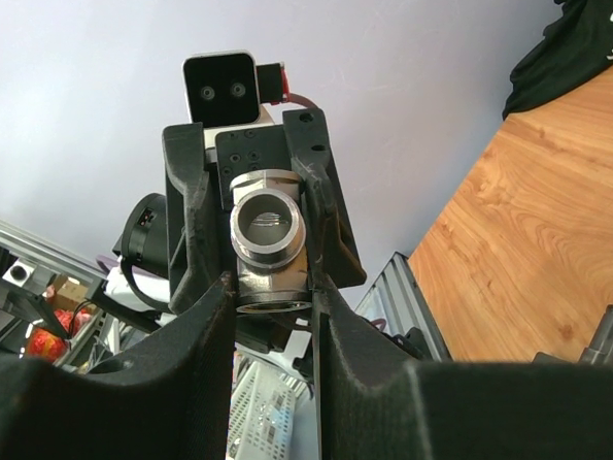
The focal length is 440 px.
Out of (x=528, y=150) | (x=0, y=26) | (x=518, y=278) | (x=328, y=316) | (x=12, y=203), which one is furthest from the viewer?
(x=12, y=203)

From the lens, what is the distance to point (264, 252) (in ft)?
0.413

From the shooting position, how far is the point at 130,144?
0.714 meters

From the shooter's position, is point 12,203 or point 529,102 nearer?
point 529,102

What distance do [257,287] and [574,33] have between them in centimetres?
58.7

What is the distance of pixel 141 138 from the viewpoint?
2.332ft

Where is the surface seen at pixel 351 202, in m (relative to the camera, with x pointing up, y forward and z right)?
(0.046, 0.750, 0.076)

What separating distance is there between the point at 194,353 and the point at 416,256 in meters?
0.655

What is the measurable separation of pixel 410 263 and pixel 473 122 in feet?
0.789

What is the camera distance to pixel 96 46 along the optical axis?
2.156ft

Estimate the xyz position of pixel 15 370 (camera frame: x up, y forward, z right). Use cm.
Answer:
(-1.1, 3.4, -2.3)

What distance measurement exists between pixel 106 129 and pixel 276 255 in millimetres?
680

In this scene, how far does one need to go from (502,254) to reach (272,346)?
11.97 inches

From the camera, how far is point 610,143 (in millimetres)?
430

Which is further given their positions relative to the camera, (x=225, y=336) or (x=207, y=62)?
(x=207, y=62)

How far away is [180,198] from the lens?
0.698ft

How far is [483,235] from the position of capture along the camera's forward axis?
56.0 cm

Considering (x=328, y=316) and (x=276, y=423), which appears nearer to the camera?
(x=328, y=316)

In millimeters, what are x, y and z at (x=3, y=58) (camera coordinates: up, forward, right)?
(265, 664, -467)

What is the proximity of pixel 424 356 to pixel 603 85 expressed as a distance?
1.178ft

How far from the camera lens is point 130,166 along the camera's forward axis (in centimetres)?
72.9

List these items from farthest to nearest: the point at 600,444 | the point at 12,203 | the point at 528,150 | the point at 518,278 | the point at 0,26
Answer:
the point at 12,203
the point at 0,26
the point at 528,150
the point at 518,278
the point at 600,444

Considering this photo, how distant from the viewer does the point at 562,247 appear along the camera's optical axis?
0.425 m
